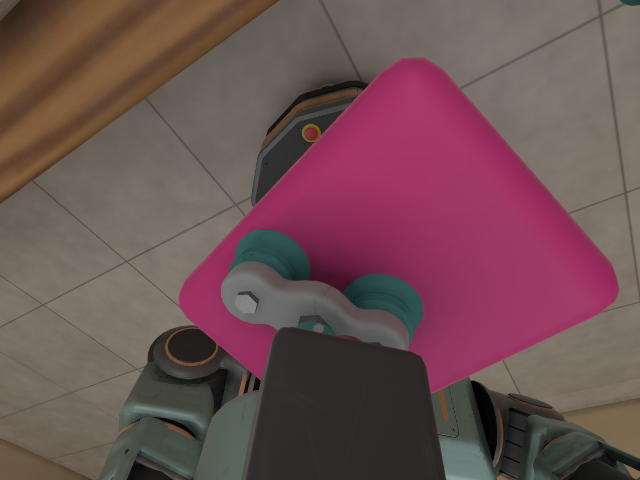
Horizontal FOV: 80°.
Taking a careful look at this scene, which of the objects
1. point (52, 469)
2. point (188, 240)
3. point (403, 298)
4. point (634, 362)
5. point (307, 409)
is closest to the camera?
point (307, 409)

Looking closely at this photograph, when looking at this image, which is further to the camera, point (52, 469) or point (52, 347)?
point (52, 469)

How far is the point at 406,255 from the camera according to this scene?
14.1 centimetres

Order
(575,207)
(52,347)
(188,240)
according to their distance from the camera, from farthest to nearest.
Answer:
(52,347) > (188,240) > (575,207)

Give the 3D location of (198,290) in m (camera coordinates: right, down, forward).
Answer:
(-0.056, 0.023, 0.175)

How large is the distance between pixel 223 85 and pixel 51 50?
2.435ft

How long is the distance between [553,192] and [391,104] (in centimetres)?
140.9

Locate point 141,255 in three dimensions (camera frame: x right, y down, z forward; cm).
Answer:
(-74.7, 6.5, 159.6)

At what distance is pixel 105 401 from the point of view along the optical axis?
2403 mm

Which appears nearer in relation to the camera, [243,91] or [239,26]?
[239,26]

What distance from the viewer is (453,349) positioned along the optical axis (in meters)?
0.155

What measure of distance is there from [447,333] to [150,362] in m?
0.419

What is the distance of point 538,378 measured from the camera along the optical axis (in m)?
1.963

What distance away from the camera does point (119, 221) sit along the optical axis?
148.9cm

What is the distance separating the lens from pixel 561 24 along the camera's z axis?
3.246 feet

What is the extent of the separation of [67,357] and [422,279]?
2.523 meters

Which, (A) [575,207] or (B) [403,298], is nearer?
(B) [403,298]

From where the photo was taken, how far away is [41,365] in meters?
2.184

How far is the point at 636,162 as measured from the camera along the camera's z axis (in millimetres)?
1209

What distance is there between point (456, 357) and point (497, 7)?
1.115 metres

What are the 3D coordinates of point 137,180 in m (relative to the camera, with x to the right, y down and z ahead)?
(-0.655, -0.213, 1.367)

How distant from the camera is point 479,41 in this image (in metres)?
1.025

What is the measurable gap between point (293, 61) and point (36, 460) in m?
3.643
